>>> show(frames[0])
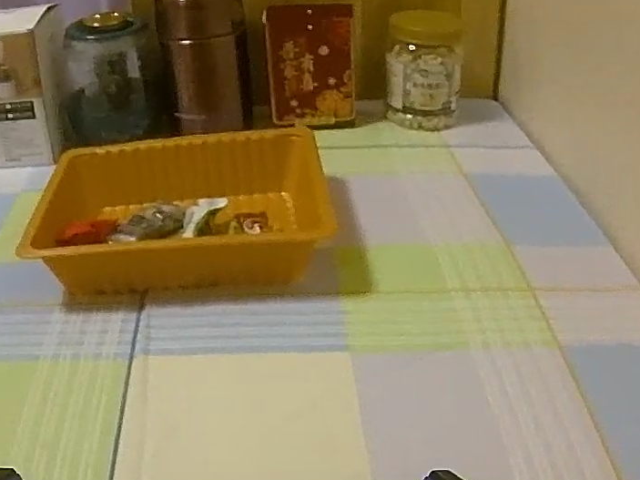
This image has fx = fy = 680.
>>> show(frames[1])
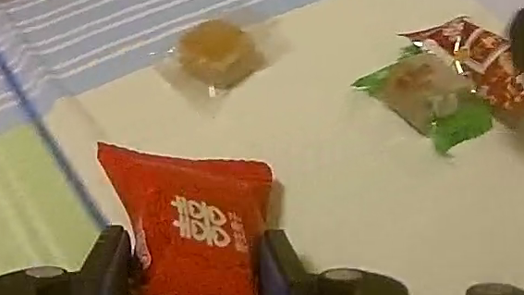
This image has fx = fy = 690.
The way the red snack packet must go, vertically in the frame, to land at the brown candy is up.
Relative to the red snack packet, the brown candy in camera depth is farther.
